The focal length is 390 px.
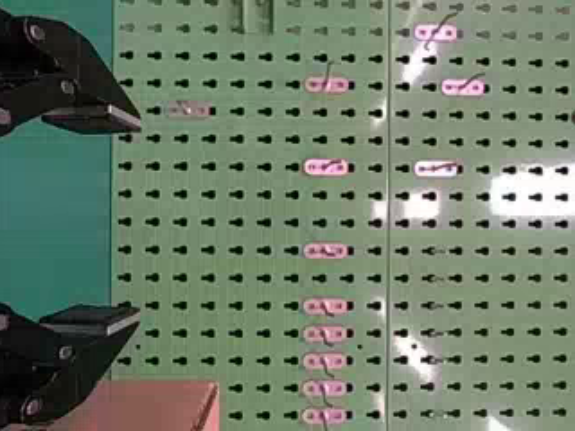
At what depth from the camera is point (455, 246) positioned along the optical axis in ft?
2.589

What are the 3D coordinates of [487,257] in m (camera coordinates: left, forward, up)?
(-0.406, 0.764, -0.086)

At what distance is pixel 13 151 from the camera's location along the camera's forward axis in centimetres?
73.3

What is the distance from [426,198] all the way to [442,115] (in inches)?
6.68

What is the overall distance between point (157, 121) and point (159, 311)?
14.90 inches

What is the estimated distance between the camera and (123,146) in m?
0.782

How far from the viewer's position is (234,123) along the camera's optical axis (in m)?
0.777

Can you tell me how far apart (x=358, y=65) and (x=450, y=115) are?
0.217 metres

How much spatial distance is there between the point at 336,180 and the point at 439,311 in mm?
336

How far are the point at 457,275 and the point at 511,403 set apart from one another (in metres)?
0.280

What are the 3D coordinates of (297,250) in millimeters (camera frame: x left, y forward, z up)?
(-21, 797, -72)

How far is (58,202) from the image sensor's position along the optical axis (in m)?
0.749

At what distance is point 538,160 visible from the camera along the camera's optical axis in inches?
30.07

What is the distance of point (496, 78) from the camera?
0.766 m

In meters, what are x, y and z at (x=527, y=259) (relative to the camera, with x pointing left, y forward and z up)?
(-0.488, 0.763, -0.090)

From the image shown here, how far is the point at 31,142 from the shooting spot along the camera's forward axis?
73.5cm

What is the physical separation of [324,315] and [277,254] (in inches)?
6.08

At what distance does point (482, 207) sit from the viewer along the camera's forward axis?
0.766m
